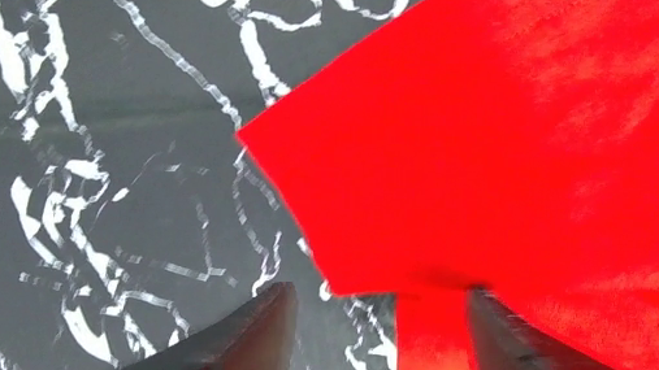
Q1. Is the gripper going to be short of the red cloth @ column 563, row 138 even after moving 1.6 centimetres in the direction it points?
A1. Yes.

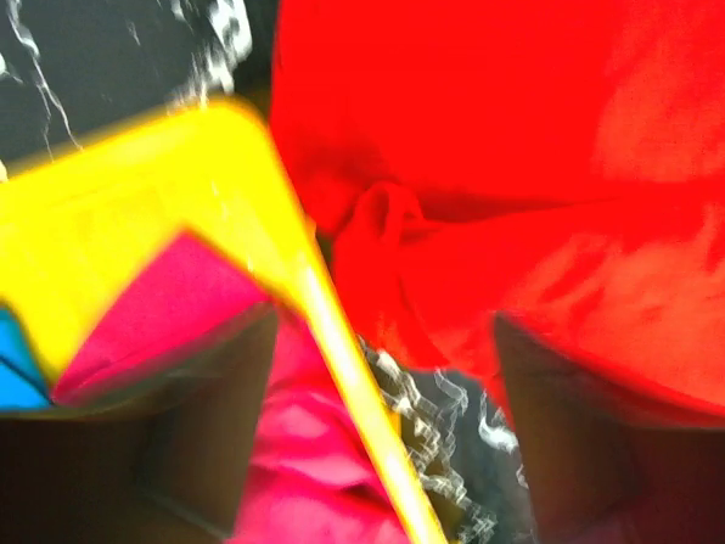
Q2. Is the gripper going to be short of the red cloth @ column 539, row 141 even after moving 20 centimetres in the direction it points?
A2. No.

